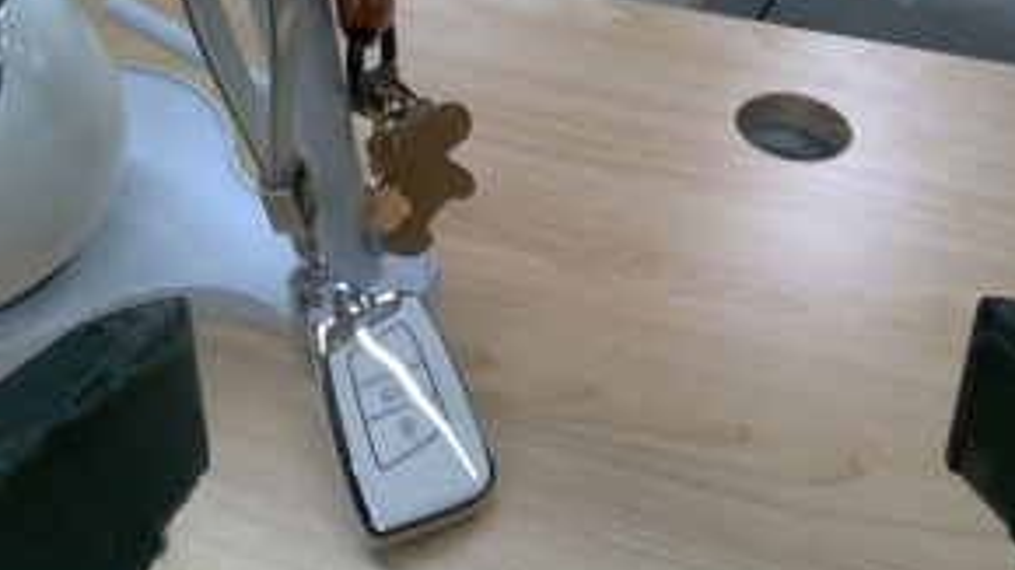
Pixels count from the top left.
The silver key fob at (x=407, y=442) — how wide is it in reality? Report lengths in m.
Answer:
0.038 meters
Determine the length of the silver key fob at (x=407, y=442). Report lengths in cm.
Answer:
6.5 centimeters
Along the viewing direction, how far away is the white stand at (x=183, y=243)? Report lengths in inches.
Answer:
10.6 inches
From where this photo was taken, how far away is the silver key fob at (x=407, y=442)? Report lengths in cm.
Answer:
20.7 centimeters
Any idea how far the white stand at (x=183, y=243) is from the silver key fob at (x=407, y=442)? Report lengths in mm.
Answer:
123 millimeters
